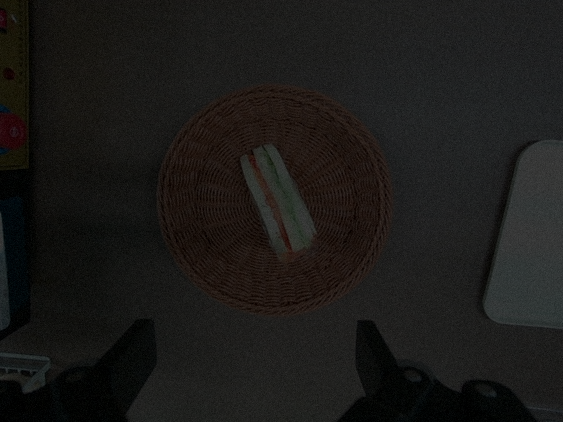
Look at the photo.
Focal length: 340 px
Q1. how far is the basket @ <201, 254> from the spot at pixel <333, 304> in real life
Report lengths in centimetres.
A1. distance from the spot at pixel <333, 304> to the basket @ <201, 254> is roughly 20.8 centimetres

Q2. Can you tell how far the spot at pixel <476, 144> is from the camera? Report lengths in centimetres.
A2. The picture puts the spot at pixel <476, 144> at a depth of 45.3 centimetres.

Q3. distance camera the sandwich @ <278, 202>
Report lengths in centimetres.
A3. From the look of it, the sandwich @ <278, 202> is 38.4 centimetres from the camera.

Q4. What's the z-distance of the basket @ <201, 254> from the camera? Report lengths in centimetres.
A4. Looking through the camera, the basket @ <201, 254> is about 47.1 centimetres away.

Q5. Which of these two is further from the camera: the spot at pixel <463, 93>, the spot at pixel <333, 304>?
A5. Of the spot at pixel <463, 93> and the spot at pixel <333, 304>, the camera is farther from the spot at pixel <333, 304>.

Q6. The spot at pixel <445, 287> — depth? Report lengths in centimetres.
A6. The spot at pixel <445, 287> appears at a camera distance of 49.9 centimetres.

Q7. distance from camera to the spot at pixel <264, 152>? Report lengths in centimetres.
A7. Measured from the camera, the spot at pixel <264, 152> is 42.2 centimetres away.

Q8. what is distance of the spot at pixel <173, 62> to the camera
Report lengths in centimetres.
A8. The picture puts the spot at pixel <173, 62> at a depth of 44.3 centimetres.

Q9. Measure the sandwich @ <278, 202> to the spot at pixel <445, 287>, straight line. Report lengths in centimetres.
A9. The sandwich @ <278, 202> and the spot at pixel <445, 287> are 29.6 centimetres apart.

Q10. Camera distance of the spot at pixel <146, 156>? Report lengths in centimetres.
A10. The camera sees the spot at pixel <146, 156> at a depth of 47.2 centimetres.

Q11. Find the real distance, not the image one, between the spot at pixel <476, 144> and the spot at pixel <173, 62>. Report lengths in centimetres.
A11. Measured in 3D, the distance from the spot at pixel <476, 144> to the spot at pixel <173, 62> is 41.5 centimetres.

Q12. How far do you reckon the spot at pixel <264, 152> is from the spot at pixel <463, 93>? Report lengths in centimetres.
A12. Going straight from the spot at pixel <264, 152> to the spot at pixel <463, 93> covers 26.9 centimetres.

